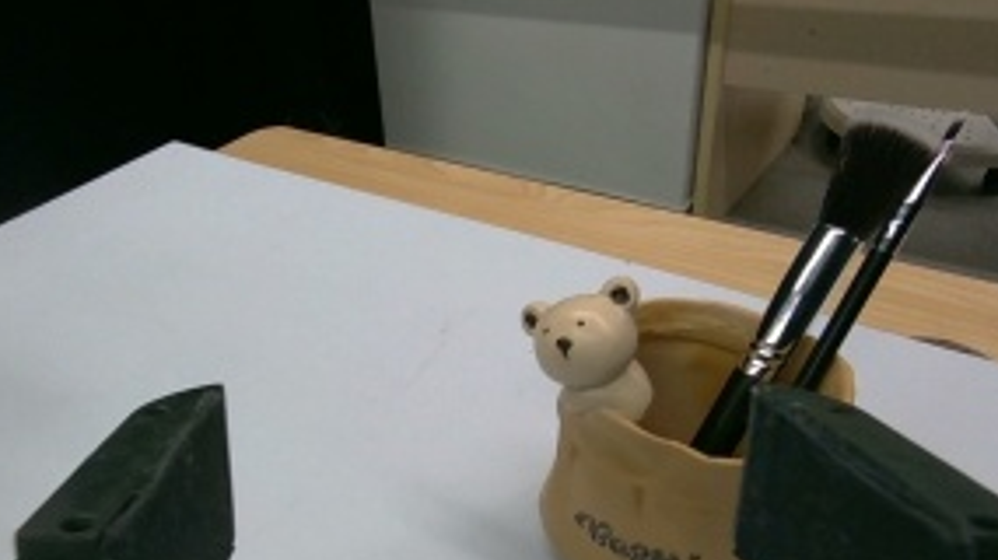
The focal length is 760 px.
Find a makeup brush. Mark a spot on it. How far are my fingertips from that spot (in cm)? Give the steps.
Where the fingertips would meet: pixel (478, 429), depth ≈ 11.2 cm
Makeup brush: pixel (880, 155), depth ≈ 19.6 cm
Ahead = object depth − fingertip depth = 19.6 − 11.2 = 8.4 cm
Right of the fingertips ≈ 11.1 cm
Down from the fingertips ≈ -6.6 cm
Distance = √(ahead² + right² + down²) = √(8.4² + 11.1² + (-6.6)²) = 15.4 cm
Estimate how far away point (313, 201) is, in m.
0.503
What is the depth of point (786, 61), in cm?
126.4
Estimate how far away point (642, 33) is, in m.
1.332
